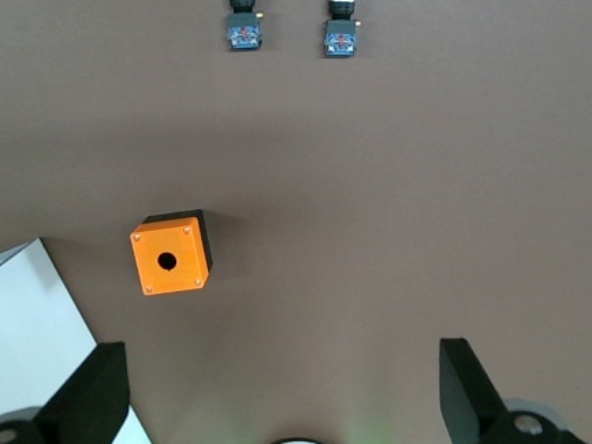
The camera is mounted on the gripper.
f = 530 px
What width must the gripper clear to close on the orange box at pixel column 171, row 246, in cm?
8.4 cm
